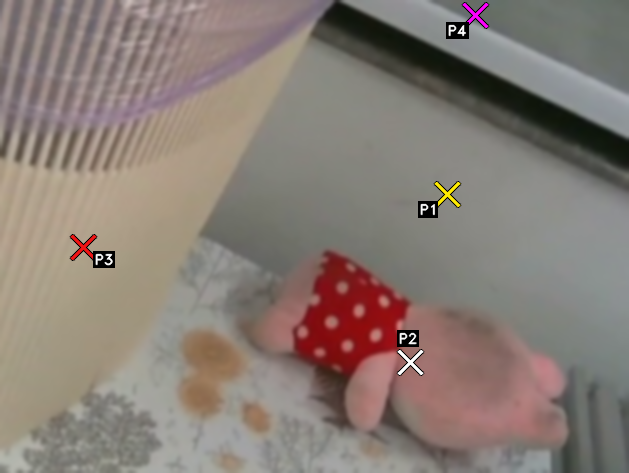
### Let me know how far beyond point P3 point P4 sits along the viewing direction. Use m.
It's 0.300 metres deeper.

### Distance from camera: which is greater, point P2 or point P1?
Point P1 is the farther one.

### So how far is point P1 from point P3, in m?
Roughly 0.449 metres in a straight line.

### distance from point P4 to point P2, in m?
Approximately 0.275 metres.

